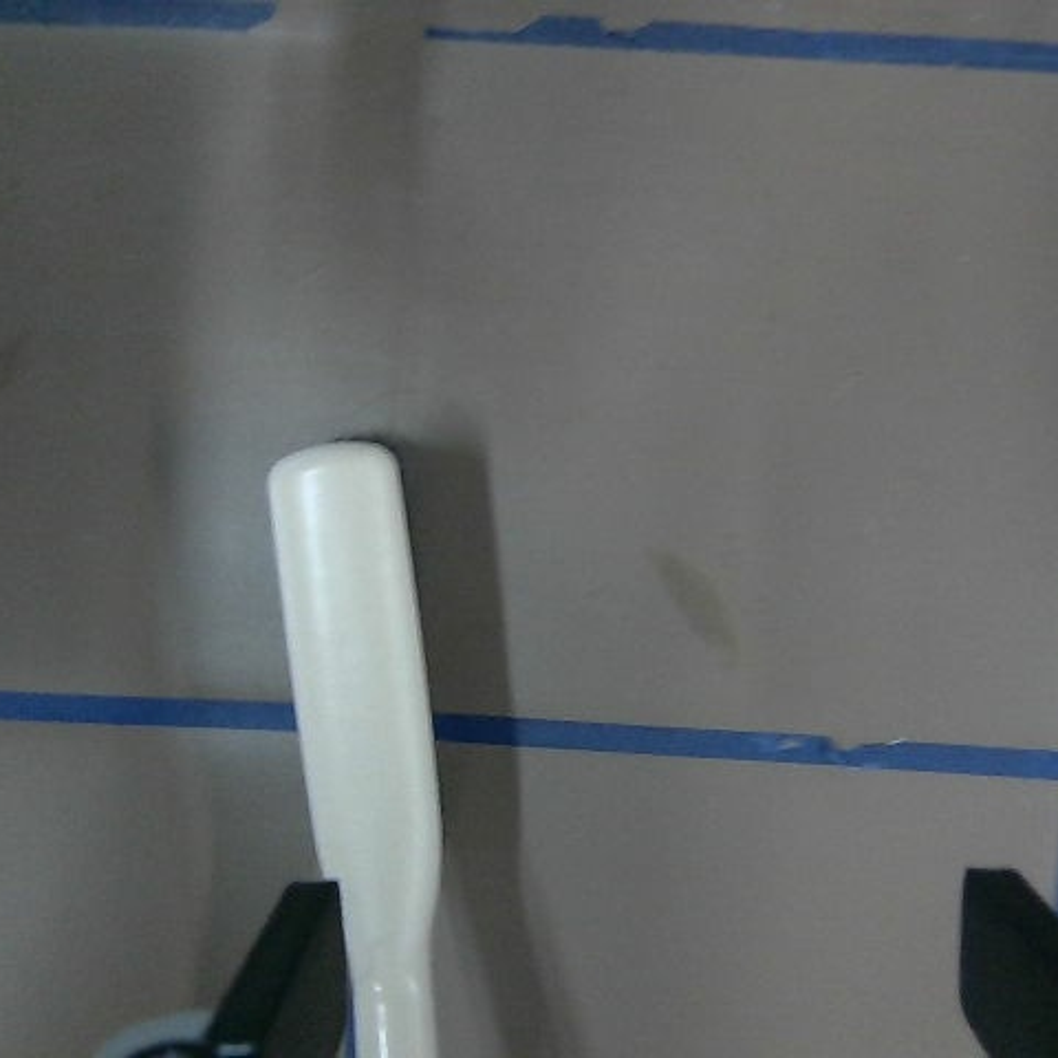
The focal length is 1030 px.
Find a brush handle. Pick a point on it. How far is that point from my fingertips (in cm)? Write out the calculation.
Where the fingertips would meet: pixel (644, 898), depth ~ 16.0 cm
Brush handle: pixel (336, 494), depth ~ 32.8 cm
Forward = object depth - fingertip depth = 32.8 - 16.0 = 16.8 cm
Right of the fingertips ~ -8.6 cm
Down from the fingertips ~ -6.9 cm
Straight-line distance = sqrt(forward**2 + right**2 + down**2) = sqrt(16.8**2 + (-8.6)**2 + (-6.9)**2) = 20.1 cm
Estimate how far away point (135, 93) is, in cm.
37.8
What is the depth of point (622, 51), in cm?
37.1
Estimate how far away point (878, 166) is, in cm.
37.5
